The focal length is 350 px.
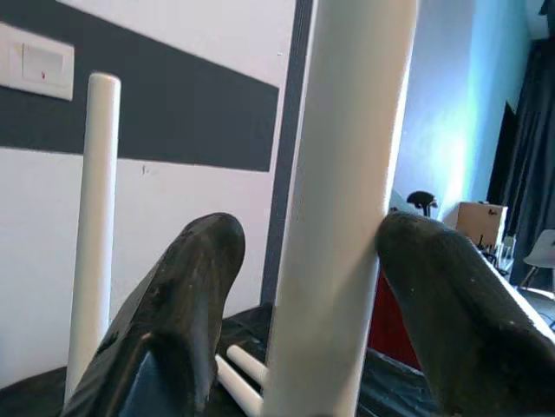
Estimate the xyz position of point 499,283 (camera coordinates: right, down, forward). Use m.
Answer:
(0.038, 0.013, 0.062)

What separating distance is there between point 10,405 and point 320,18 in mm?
632

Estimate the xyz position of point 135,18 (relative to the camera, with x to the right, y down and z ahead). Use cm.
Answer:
(-23.3, -30.5, 54.6)

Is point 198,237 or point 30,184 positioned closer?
point 198,237

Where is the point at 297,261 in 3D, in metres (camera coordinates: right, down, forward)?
(0.004, 0.014, 0.099)

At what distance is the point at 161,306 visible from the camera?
62mm

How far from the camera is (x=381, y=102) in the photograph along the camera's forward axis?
0.308 feet

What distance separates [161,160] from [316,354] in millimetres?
596

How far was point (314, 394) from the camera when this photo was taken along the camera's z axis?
9.6 centimetres

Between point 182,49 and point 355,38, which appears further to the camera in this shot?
point 182,49

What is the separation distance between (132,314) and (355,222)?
60 mm

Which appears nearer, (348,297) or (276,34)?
(348,297)

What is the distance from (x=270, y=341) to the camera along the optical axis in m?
0.105

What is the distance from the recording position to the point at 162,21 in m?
0.586

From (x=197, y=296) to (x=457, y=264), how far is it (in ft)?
0.163

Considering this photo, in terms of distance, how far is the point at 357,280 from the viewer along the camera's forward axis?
9.8 cm

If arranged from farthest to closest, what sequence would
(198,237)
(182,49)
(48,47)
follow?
(182,49) → (48,47) → (198,237)

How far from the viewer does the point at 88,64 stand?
500mm

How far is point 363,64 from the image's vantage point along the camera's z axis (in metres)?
0.092

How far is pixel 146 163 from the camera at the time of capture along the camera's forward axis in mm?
607

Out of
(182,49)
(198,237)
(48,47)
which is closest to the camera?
(198,237)

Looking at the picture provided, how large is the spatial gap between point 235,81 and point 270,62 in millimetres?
127
